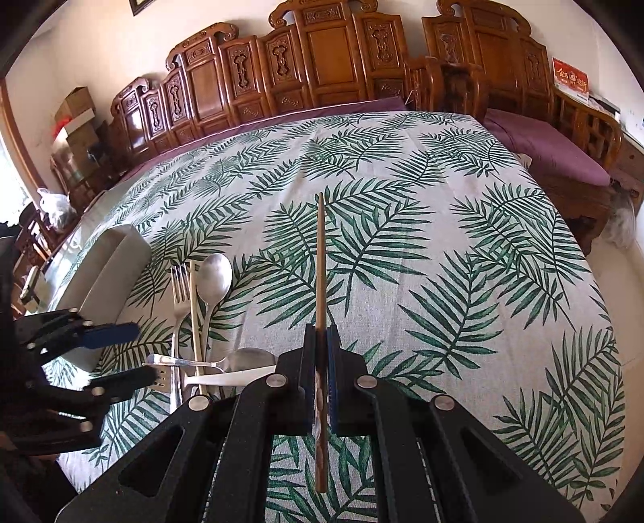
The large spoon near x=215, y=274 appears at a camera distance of 9 inches.
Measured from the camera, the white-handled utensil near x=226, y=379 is 6 inches away.
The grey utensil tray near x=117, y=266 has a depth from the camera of 9 inches.
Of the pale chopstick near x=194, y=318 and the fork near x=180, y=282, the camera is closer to the pale chopstick.
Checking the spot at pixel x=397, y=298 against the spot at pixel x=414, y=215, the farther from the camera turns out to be the spot at pixel x=414, y=215.
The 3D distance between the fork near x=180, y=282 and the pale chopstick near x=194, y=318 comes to 3 inches.
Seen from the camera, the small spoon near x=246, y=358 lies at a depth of 7 inches.
